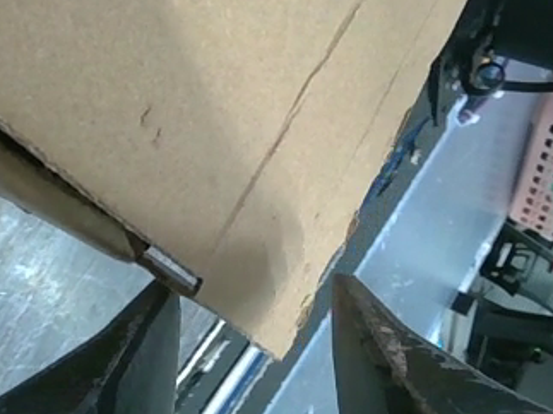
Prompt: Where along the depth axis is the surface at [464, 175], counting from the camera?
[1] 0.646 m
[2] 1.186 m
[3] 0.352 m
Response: 1

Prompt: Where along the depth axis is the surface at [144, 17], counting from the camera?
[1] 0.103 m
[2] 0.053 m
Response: 1

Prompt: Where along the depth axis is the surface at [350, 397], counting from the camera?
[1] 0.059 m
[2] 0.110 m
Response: 2

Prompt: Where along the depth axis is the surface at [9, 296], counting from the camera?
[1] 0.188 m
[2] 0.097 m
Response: 1

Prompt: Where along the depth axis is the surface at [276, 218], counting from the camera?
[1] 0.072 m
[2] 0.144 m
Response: 2

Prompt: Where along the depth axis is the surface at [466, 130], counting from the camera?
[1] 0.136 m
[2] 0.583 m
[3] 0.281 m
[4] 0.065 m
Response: 2

